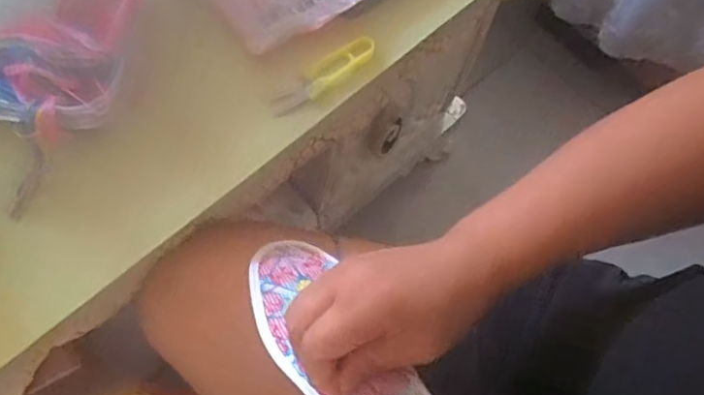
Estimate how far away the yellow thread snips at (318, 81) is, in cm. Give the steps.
Edges: (275, 109), (375, 42)
Actual size: about 9.0 cm
Apparent size = sqrt((375 - 275)^2 + (109 - 42)^2) = 120 px
Focal length: about 600 px
Depth = focal length * actual size / apparent size = 600 * 9.0 / 120 = 45.0 cm
